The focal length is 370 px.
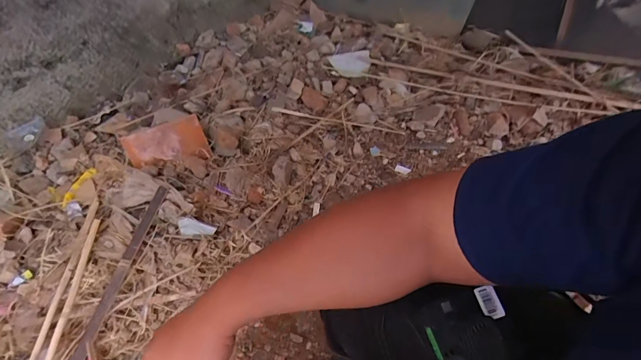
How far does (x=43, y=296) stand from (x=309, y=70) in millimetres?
1003

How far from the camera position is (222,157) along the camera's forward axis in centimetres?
103.2

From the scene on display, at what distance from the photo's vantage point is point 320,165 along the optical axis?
1.045 m

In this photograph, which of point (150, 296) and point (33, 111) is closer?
point (150, 296)

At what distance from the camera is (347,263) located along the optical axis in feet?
1.091

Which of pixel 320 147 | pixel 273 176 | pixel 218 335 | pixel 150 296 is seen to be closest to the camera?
pixel 218 335

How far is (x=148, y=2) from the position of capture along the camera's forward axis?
1.205 meters

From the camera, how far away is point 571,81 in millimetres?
1162

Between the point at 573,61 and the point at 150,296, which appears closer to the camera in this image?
the point at 150,296

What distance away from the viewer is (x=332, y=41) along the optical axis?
146.1cm

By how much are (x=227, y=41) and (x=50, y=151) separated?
0.728 meters

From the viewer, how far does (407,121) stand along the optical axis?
3.788 ft

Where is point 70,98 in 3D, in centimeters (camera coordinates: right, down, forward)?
(-77.7, -25.5, 114.4)

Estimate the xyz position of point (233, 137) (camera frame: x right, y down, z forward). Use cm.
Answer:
(-23.6, -11.6, 100.1)

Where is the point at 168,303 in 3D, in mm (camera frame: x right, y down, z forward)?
(-329, 268, 797)

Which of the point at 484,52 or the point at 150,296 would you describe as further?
the point at 484,52

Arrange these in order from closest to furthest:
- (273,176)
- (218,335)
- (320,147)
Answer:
(218,335), (273,176), (320,147)

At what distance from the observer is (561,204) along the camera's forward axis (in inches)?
9.64

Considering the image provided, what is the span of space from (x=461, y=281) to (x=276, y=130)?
0.843 meters

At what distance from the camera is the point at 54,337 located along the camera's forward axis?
715mm

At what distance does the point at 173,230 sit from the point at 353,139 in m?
0.574

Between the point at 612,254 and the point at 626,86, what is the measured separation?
122.6cm

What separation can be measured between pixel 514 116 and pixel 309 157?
0.625m
